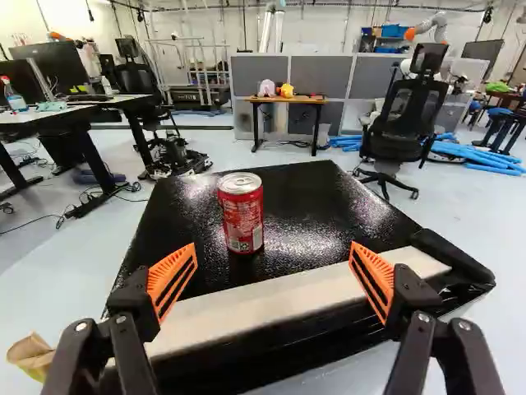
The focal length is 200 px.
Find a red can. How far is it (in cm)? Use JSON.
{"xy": [241, 216], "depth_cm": 24.9}
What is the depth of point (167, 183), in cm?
46.6
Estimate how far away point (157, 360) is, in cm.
18.1
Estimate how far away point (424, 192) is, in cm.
201.6
